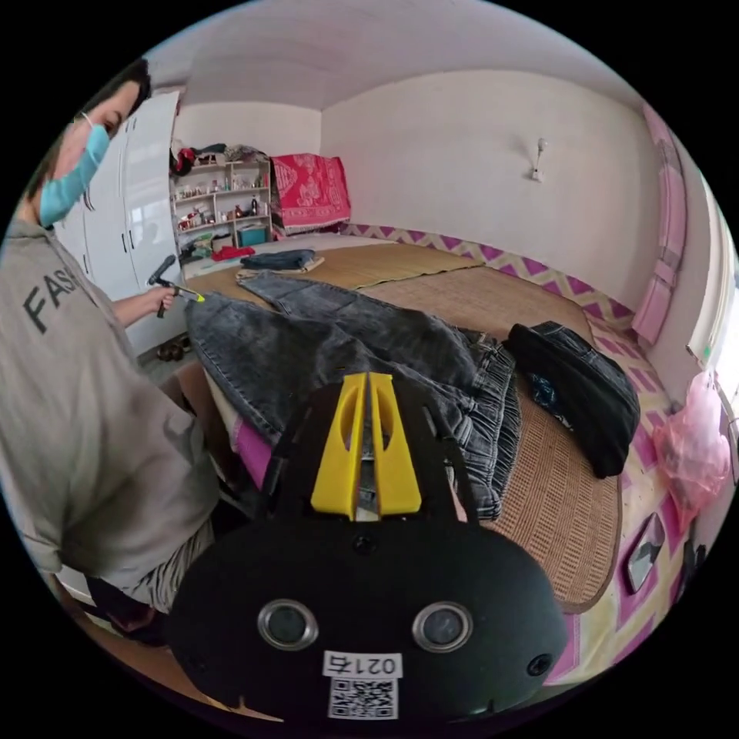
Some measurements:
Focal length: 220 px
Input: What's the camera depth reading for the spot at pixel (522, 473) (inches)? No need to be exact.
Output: approximately 16 inches
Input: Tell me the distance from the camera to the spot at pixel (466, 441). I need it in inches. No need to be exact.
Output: approximately 16 inches
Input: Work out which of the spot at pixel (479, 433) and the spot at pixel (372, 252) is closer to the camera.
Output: the spot at pixel (479, 433)
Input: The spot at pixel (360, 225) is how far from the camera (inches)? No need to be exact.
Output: approximately 134 inches
